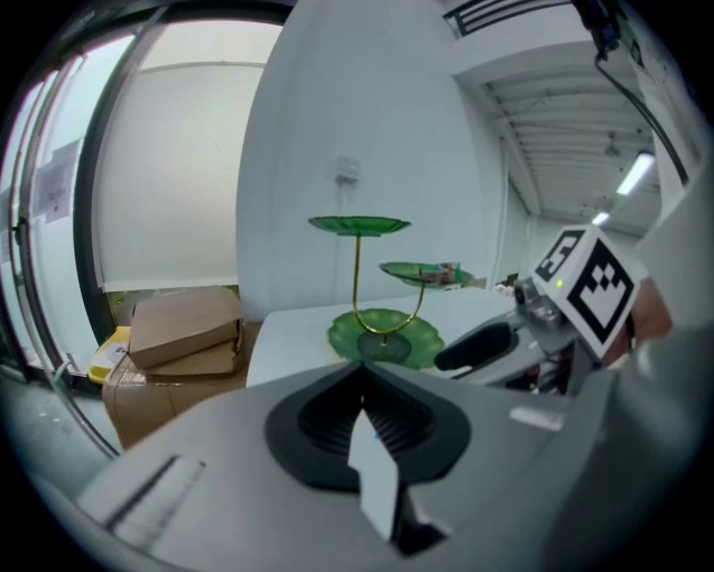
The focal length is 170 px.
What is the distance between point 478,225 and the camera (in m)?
1.181

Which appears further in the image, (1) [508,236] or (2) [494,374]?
(1) [508,236]

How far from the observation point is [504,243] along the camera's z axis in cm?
228.6

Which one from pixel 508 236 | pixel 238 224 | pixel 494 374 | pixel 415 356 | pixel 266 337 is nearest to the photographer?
pixel 494 374

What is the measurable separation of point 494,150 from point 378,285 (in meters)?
2.000

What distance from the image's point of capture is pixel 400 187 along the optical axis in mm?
700

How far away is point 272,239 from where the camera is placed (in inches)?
19.77

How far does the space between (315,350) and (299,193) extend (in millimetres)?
487

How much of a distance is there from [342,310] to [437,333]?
316 mm

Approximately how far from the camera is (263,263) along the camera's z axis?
498 mm

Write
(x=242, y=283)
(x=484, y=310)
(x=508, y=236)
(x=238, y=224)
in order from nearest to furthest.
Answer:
1. (x=238, y=224)
2. (x=242, y=283)
3. (x=484, y=310)
4. (x=508, y=236)

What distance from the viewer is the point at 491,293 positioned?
85.2 cm

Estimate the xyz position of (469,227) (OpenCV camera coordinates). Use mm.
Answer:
(847, -441, 1097)

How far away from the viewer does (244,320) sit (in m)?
0.502

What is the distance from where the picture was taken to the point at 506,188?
1.400 metres

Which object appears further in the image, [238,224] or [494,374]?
[238,224]

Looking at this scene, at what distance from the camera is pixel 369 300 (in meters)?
0.775

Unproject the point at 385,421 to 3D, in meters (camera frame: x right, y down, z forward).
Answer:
(0.015, 0.075, 0.079)

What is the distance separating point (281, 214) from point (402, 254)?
0.568 meters

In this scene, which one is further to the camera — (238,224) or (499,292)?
(499,292)

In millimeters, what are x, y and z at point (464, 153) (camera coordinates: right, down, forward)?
(773, -949, 889)

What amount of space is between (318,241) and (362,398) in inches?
22.02

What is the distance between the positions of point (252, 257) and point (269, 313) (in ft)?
0.652
